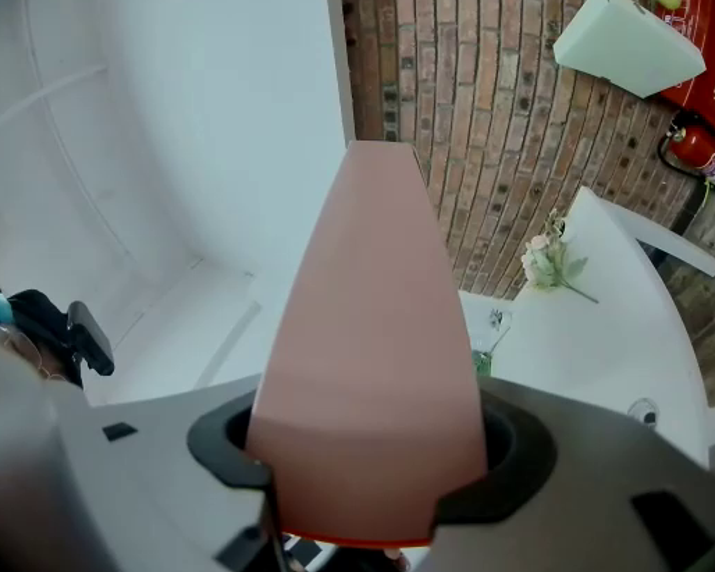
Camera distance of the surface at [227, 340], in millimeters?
Looks like 1196 mm.

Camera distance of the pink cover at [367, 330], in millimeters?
Looks like 85 mm.

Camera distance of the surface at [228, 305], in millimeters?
Looks like 1361 mm.

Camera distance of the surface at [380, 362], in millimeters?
Looks like 78 mm.

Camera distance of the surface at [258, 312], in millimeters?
Looks like 1345 mm.

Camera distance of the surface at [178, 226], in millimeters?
Looks like 1428 mm.

